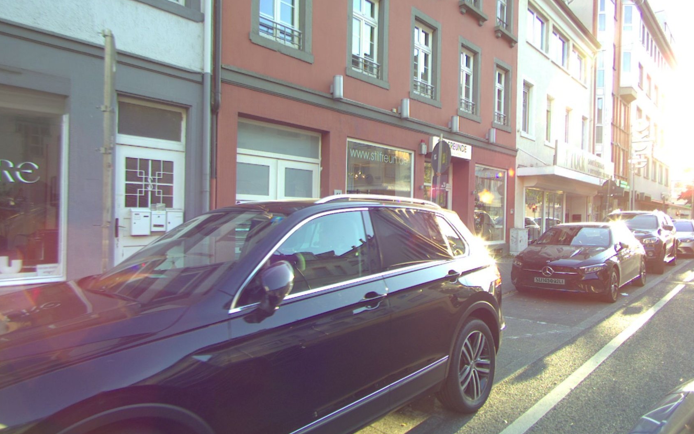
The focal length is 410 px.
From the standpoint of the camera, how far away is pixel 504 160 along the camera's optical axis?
1429 cm

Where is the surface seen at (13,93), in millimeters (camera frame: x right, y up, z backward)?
(-4041, 1435, -4739)

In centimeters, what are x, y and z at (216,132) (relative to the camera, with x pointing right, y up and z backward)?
(-214, 131, -655)

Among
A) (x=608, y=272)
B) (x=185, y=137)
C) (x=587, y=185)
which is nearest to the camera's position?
(x=185, y=137)

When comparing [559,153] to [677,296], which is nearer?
[677,296]

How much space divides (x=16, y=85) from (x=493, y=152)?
12.5m

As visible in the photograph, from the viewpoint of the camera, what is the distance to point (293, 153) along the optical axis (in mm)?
8078

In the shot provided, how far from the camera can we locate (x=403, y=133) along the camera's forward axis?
10.2 meters

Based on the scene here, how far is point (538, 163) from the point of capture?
14.7 m

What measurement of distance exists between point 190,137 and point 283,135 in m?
2.10

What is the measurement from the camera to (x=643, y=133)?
91.4 feet

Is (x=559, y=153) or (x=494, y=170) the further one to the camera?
(x=494, y=170)

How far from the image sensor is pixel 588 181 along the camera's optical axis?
18.3 m

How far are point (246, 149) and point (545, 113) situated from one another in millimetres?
14027

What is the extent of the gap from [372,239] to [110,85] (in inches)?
102

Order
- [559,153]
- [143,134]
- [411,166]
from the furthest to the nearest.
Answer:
[559,153]
[411,166]
[143,134]

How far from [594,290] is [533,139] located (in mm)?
9673

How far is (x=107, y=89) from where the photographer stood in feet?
10.9

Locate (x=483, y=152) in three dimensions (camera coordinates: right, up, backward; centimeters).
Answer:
(431, 196, -1321)

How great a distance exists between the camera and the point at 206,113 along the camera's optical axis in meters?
6.32

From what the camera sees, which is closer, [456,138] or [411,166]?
[411,166]

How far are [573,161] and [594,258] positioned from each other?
9.23 m

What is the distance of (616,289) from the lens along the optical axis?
786cm
